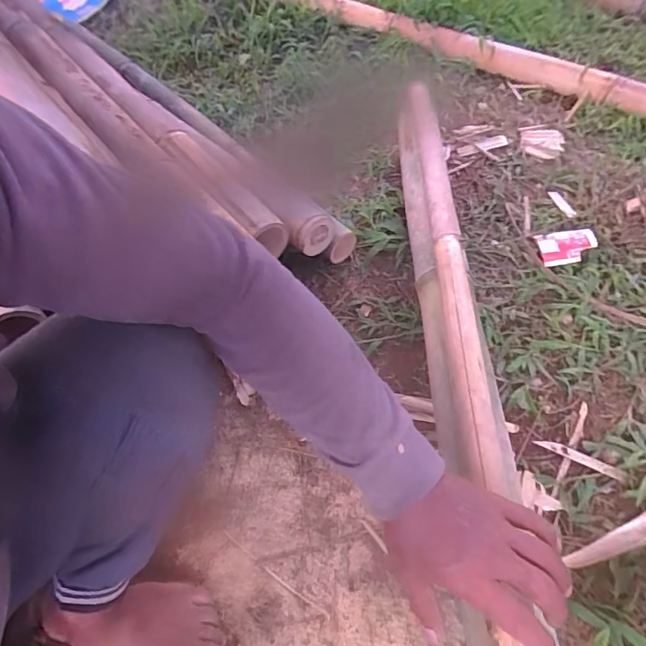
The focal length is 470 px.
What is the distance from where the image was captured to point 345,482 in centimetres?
64.2

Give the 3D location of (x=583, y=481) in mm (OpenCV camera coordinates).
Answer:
(352, 214, 628)

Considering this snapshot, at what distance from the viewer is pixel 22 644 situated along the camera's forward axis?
0.544 m

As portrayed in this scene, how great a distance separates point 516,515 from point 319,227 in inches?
19.62

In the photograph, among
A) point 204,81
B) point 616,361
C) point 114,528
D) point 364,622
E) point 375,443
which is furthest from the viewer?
point 204,81

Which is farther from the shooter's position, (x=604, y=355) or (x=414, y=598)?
(x=604, y=355)

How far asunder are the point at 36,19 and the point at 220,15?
1.572 ft

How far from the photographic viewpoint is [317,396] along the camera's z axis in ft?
1.161

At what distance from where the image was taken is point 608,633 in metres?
0.513

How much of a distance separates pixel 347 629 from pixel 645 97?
3.998 ft

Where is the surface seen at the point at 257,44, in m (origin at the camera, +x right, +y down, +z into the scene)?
(-0.179, -0.757, 1.269)

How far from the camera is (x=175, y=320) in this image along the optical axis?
1.105 ft

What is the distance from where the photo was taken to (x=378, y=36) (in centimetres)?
127.7

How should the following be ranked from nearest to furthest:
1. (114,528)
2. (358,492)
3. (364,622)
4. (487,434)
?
(114,528) < (487,434) < (364,622) < (358,492)

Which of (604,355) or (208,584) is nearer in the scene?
(208,584)

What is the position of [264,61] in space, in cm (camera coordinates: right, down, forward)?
(-15.6, -69.8, 124.3)

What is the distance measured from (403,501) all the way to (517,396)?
1.278ft

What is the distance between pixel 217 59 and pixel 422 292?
99.7 centimetres

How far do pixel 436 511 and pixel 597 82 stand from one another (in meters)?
1.132

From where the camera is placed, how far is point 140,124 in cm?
82.6

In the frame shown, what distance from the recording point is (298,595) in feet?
1.861

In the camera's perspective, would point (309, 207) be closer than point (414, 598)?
No

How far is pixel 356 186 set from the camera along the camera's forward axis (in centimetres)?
95.7
